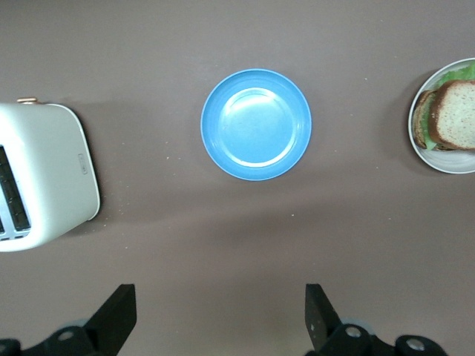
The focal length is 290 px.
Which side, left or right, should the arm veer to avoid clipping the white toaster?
right
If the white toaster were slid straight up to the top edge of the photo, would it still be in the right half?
no
